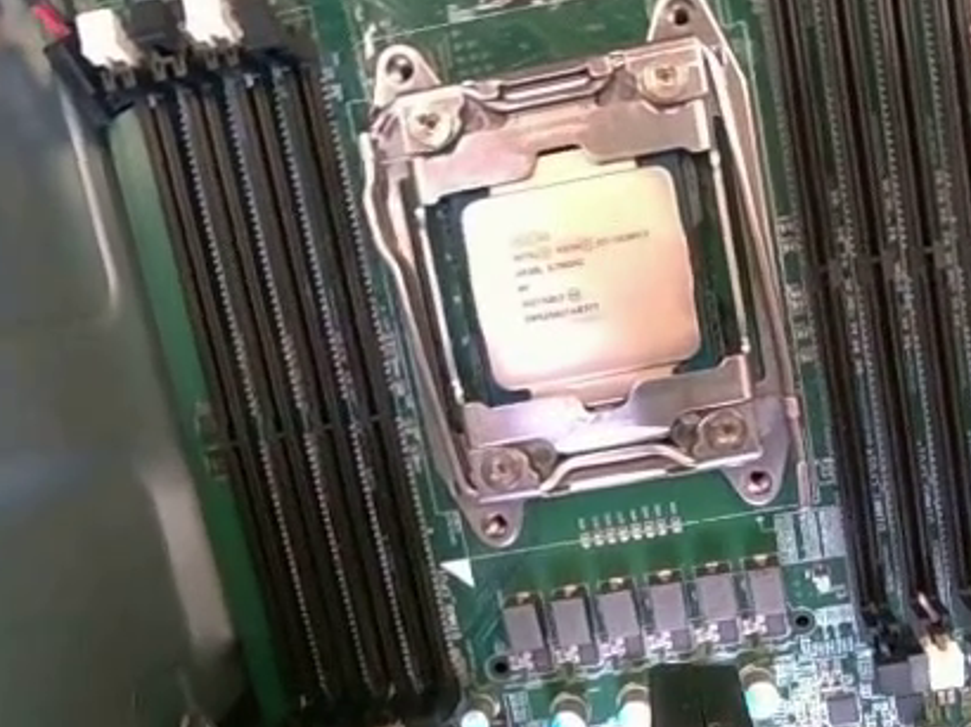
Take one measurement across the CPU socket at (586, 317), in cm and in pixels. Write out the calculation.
Real size: about 8.3 cm
Opposite edges: (546, 67), (613, 486)
Size in pixels = sqrt((613 - 546)^2 + (486 - 67)^2) = 424 px
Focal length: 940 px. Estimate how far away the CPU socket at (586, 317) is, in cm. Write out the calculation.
Depth = focal length * real size / size in pixels = 940 * 8.3 / 424 = 18.4 cm
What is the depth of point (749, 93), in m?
0.180
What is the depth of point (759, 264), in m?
0.184
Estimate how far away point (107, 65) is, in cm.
17.1
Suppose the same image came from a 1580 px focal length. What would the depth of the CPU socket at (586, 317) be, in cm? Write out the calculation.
Depth = focal length * real size / size in pixels = 1580 * 8.3 / 424 = 30.9 cm
